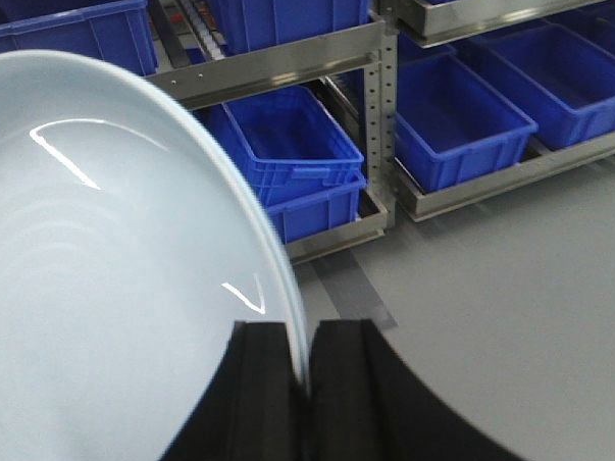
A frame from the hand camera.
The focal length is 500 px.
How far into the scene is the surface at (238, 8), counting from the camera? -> 1027 mm.
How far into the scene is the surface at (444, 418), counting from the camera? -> 80 mm.
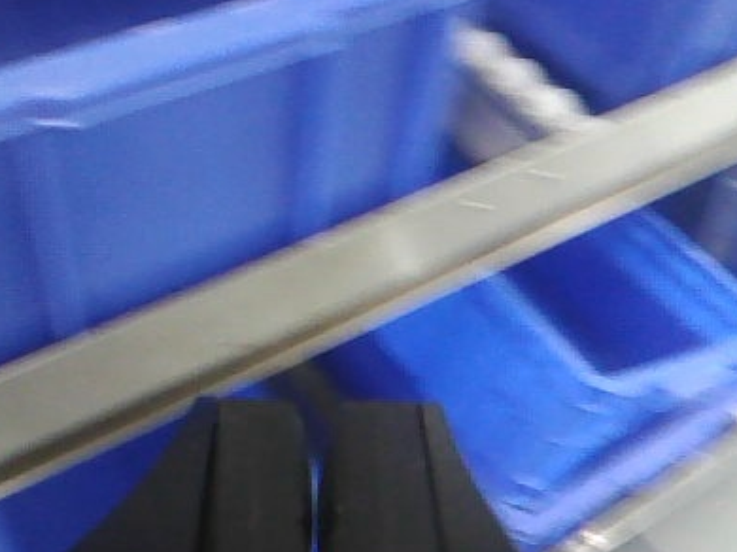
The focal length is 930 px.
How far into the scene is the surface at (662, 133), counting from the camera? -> 636 mm.
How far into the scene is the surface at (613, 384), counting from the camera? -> 834 mm.
